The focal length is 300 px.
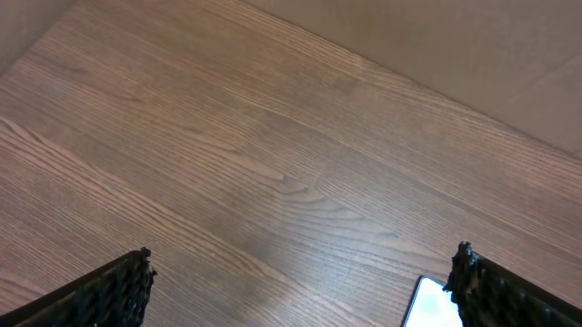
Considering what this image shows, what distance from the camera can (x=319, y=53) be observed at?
51.4 centimetres

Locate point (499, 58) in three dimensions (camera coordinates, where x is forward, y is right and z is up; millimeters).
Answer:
(401, 285, 145)

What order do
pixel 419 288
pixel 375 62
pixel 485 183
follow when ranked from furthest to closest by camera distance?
pixel 375 62, pixel 485 183, pixel 419 288

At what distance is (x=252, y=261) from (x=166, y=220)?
0.133 meters

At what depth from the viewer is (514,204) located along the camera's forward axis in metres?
0.452

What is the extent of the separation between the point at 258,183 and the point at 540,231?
0.431 meters

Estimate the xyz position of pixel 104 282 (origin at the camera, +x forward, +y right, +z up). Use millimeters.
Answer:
(76, -49, -31)

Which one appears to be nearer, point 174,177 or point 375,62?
point 174,177

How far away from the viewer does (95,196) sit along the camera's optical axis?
0.418m

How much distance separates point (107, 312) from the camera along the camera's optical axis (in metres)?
0.080

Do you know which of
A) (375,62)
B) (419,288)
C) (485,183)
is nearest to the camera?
(419,288)

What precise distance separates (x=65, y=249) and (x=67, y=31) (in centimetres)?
36.4

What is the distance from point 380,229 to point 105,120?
0.449 m

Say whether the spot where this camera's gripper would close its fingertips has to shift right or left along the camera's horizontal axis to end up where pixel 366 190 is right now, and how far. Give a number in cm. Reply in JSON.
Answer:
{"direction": "right", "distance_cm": 11.4}

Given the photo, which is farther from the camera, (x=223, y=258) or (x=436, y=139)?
(x=436, y=139)

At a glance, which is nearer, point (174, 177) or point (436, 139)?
point (174, 177)

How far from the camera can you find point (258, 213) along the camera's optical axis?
425 mm

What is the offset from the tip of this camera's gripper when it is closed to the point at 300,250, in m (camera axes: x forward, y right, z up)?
(0.318, 0.013, -0.087)

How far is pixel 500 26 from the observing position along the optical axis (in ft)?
1.202

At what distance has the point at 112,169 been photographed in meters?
0.431

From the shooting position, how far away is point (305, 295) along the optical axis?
0.396 metres

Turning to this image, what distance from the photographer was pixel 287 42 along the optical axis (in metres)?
0.517

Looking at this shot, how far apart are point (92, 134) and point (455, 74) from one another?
566mm

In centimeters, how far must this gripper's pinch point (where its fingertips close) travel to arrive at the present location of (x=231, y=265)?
33.4

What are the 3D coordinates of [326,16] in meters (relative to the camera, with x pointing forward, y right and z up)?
(0.483, 0.057, 0.242)

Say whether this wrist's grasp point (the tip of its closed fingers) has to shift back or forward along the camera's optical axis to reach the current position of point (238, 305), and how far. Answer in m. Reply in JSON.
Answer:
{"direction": "forward", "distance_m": 0.292}

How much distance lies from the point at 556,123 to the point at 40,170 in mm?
773
